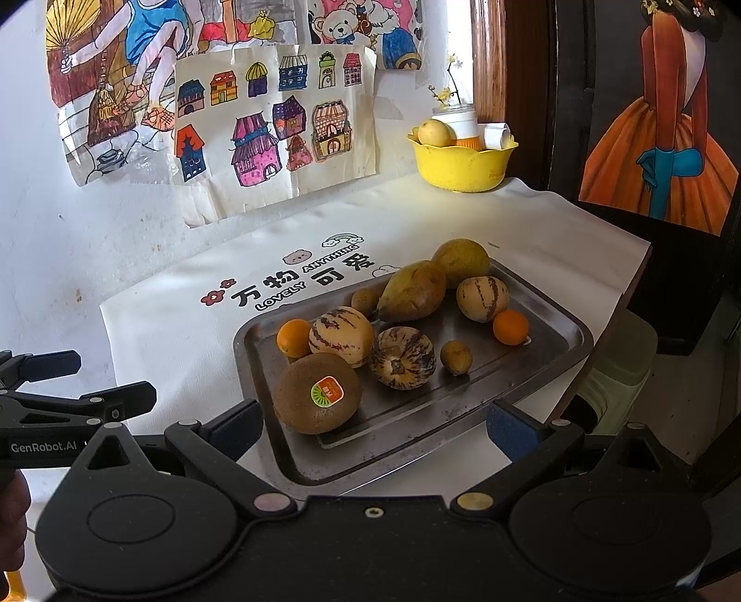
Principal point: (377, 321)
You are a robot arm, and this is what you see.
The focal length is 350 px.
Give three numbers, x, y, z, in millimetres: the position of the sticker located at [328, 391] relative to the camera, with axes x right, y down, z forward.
(-31, 48, 224)
